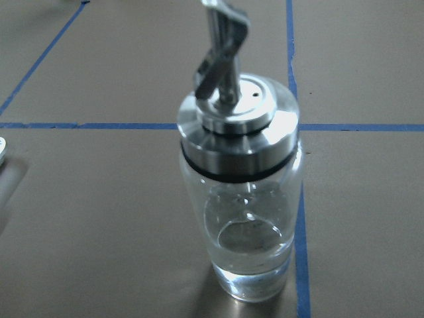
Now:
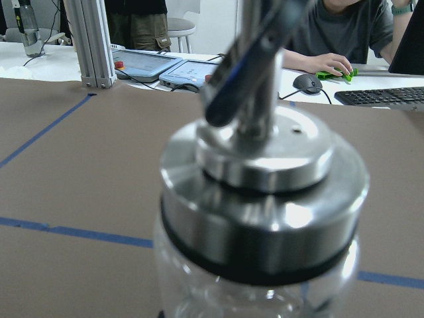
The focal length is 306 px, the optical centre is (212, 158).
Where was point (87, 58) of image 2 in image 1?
out of view
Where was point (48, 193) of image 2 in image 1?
[70, 99]
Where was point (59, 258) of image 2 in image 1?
[92, 146]
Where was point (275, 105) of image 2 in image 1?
moved
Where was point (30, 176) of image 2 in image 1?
[51, 87]
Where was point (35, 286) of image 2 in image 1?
[79, 167]
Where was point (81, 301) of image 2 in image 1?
[117, 172]
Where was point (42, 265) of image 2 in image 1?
[81, 152]
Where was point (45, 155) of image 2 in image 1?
[58, 67]
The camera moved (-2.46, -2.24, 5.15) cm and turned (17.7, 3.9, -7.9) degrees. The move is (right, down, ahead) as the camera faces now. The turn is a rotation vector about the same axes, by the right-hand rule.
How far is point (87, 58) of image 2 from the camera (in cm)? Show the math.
Same point in image 1: out of view, so can't triangulate
Estimated depth ≈ 62.5 cm
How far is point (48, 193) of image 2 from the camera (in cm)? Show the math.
Same point in image 1: (70, 99)
Lens distortion: small
Without the rotation = (70, 99) rotated by (-17.7, -3.9, 7.9) degrees = (50, 173)
Disparity in y = 173 - 193 = -20 px
Pixels from centre = 173 - 158 = 15 px
Depth = (focal length × move down - pixels from centre × move ahead) / disparity = (306 × (-2.24) - 15 × 5.15) / (-20) = (-685.44 - 77.25) / (-20) = -762.69 / (-20) = 38.1 cm
